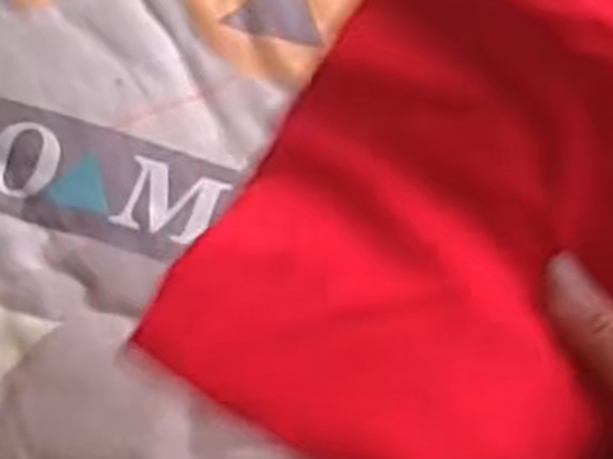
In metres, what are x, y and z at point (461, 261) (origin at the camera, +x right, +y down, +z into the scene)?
(0.052, 0.011, 0.366)

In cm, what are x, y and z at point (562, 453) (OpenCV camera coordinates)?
(8.5, 7.5, 36.6)

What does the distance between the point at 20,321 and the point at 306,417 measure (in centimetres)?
30.9

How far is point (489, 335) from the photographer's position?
361mm

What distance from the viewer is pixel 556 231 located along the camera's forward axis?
14.52 inches

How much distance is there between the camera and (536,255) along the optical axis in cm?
37.0

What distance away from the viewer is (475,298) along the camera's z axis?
36.3 cm

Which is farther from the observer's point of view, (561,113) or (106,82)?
(106,82)

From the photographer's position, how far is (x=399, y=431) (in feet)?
1.159

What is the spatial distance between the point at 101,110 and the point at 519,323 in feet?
1.255

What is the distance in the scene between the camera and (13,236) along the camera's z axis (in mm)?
647

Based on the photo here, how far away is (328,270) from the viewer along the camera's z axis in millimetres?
363

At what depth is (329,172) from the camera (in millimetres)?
373

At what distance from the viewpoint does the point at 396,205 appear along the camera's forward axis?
14.56 inches

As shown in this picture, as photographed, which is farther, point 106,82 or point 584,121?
point 106,82

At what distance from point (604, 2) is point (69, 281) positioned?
0.377m

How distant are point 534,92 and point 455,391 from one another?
102 mm

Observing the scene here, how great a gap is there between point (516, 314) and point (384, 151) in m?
0.070

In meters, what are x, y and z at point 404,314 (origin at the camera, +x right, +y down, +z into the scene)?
(0.032, 0.028, 0.360)

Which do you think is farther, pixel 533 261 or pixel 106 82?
pixel 106 82

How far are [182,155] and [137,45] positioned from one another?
0.295 ft
